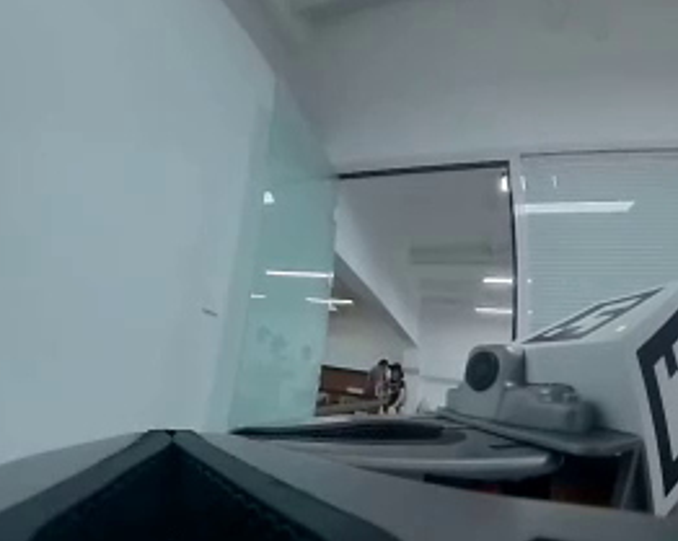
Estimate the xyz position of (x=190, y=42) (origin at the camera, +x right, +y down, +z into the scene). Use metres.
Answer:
(-0.408, -0.712, 1.030)

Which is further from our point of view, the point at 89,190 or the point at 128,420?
the point at 128,420

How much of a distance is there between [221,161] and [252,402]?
0.85 m

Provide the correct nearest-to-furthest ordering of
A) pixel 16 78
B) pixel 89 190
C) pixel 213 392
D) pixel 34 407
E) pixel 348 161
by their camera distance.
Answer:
pixel 16 78, pixel 34 407, pixel 89 190, pixel 213 392, pixel 348 161

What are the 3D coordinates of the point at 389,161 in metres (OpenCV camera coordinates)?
(0.274, -0.548, 2.070)

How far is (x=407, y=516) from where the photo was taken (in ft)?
0.22

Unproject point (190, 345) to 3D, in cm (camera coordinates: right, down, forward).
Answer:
(-42.2, 23.1, 109.1)

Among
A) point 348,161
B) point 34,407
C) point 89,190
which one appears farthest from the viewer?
point 348,161

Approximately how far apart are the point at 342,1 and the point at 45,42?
2.06 m

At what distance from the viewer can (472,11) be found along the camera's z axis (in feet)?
6.79

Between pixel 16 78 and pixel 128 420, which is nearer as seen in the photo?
pixel 16 78

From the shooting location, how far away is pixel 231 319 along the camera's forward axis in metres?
1.29

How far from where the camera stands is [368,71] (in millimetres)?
2195

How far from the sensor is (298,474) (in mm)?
89

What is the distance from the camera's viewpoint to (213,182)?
116.9 centimetres

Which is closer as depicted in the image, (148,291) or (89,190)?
(89,190)

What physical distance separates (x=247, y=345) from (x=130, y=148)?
790mm

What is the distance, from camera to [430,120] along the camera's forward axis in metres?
2.05

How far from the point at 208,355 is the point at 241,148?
734 millimetres

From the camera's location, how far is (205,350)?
3.842 ft

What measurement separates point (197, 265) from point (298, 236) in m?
0.67

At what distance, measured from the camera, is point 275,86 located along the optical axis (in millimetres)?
1572

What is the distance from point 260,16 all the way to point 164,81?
4.225 ft
